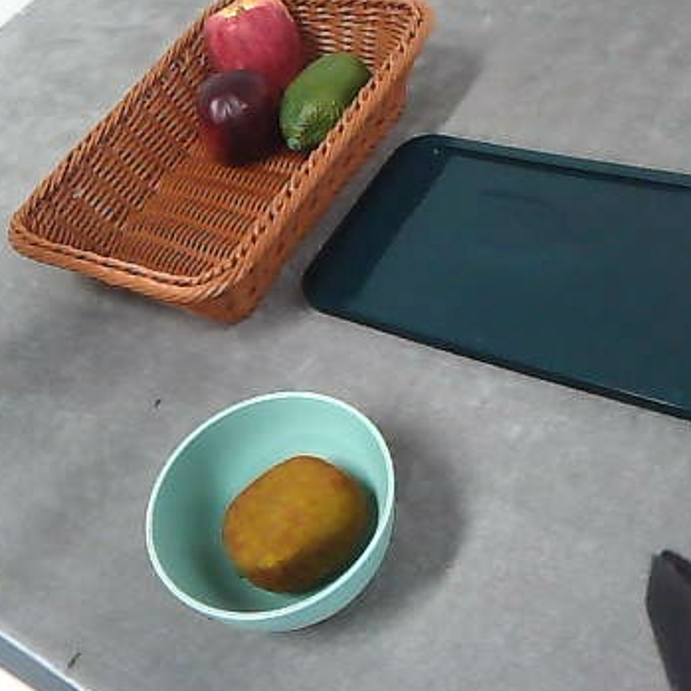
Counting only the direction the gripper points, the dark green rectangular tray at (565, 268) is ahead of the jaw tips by sixteen inches.
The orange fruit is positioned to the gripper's left.
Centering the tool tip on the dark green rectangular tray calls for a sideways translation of six inches right.
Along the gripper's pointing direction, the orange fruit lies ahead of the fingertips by ten inches.
